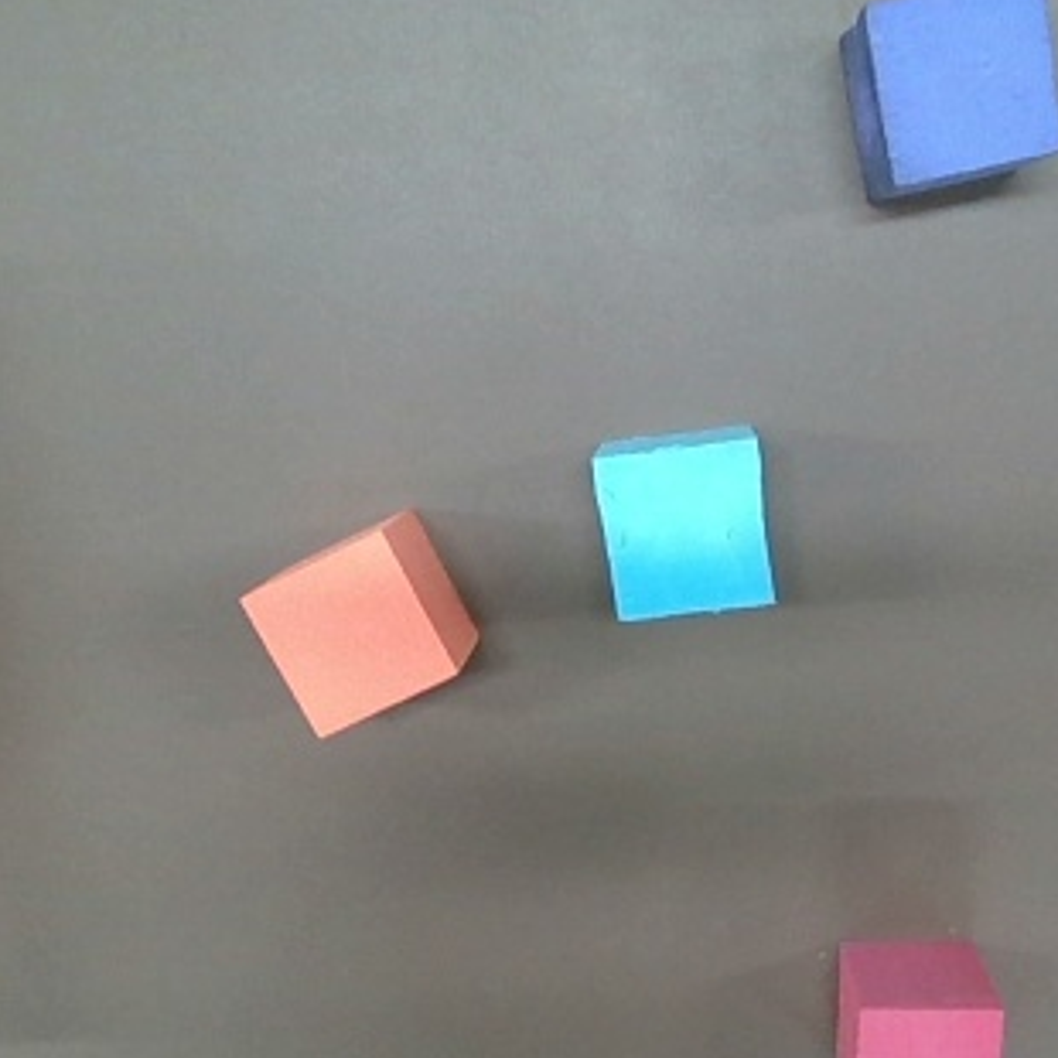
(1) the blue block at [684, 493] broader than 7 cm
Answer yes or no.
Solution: No.
